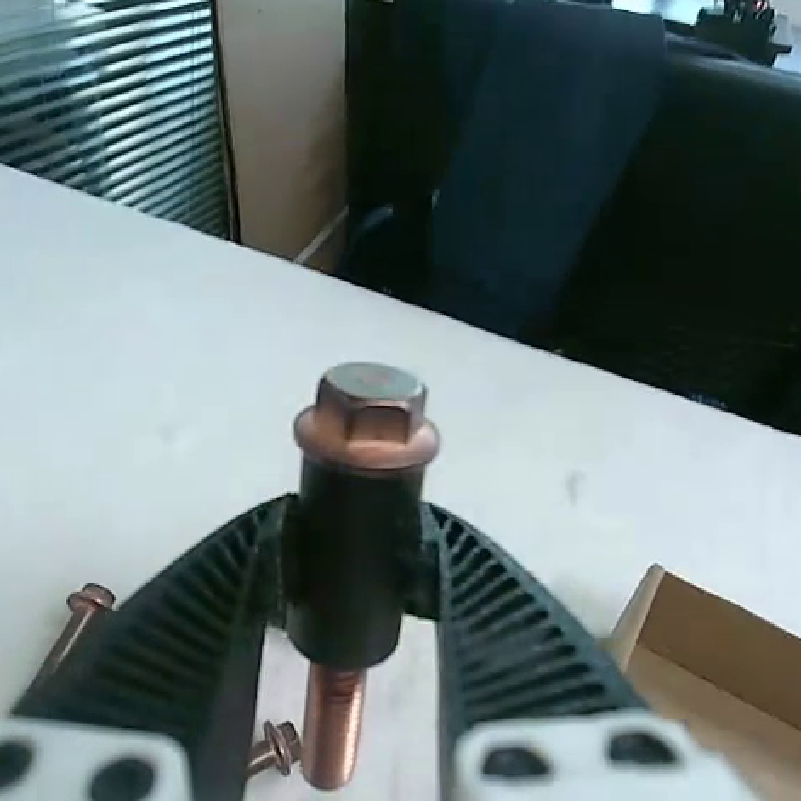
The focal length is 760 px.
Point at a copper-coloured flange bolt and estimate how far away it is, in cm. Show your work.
Position in the image: (335, 691)
Edge pixels: (305, 725), (359, 731)
Apparent span = sqrt((359 - 305)^2 + (731 - 725)^2) = 54 px
Physical span: about 1.0 cm
Distance from the camera = focal length * physical span / apparent span = 760 * 1.0 / 54 = 14.1 cm
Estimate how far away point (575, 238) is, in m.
0.634
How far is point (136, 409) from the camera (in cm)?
44.3
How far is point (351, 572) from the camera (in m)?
0.122
